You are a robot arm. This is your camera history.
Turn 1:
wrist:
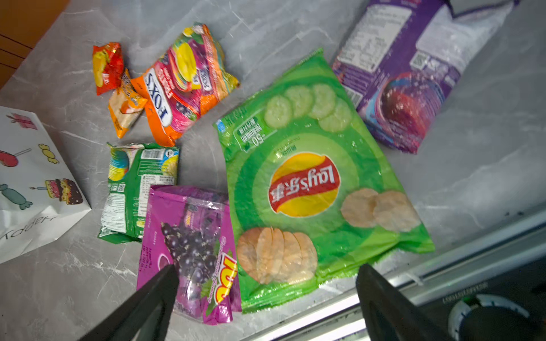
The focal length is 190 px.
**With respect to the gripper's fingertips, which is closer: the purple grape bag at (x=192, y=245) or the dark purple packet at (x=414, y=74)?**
purple grape bag

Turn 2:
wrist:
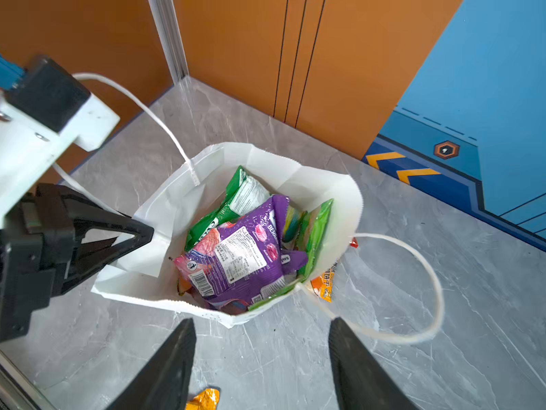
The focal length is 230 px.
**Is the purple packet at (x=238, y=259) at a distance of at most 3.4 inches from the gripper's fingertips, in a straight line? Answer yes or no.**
No

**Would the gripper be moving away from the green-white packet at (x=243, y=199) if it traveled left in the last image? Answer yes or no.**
No

